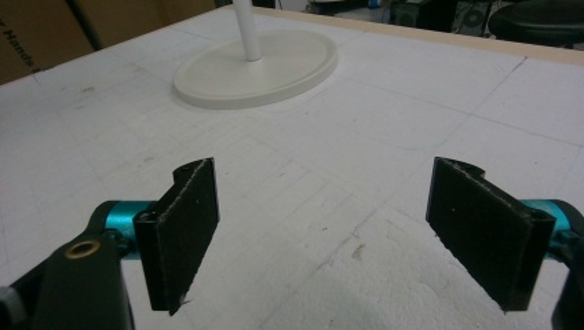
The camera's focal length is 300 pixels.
Which is the more distant of point [442, 17] and point [430, 92]? Answer: Point [442, 17]
How far away from the viewer does point [92, 216] sit? Answer: Roughly 3.0 inches
Now find how far point [430, 92] is from point [92, 216]. Answer: Roughly 11.1 inches
Point [280, 94] closer than point [489, 230]? Answer: Nope
How far does point [400, 61] lie from the point of view of this shot? Answer: Roughly 13.3 inches
